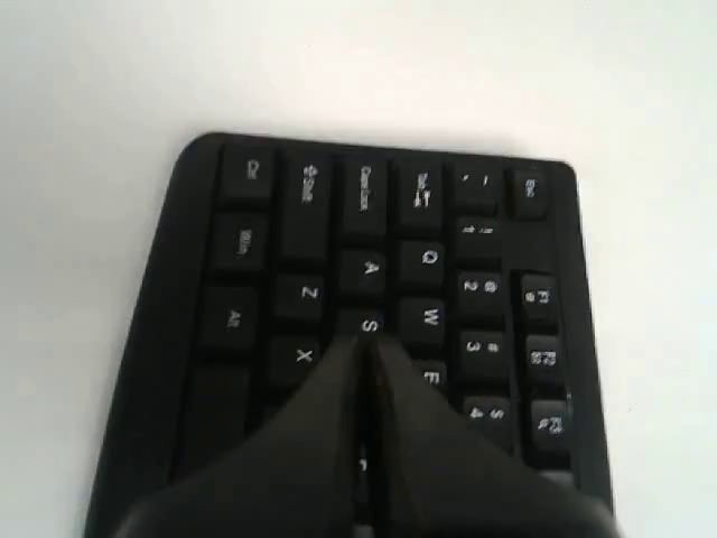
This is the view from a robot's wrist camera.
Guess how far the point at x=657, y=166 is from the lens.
0.226 metres
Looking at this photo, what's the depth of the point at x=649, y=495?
0.181 metres
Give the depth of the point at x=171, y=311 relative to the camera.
0.163 metres
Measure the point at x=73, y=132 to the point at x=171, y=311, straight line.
0.078 metres
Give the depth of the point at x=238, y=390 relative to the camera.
0.155 metres
